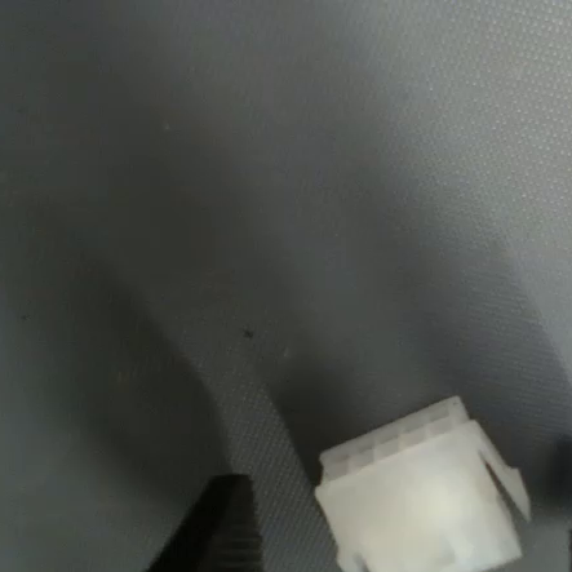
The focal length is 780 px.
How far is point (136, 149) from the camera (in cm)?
10.7
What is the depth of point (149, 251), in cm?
11.2
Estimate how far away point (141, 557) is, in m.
0.126
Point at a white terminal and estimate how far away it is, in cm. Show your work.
Position in the image: (418, 510)
Edges: (335, 540), (510, 467)
Size in pixels = √((510 - 335)² + (540 - 467)²) = 190 px
Physical size ≈ 2.8 cm
Distance from the camera = focal length × physical size / size in pixels = 780 × 2.8 / 190 = 11.5 cm
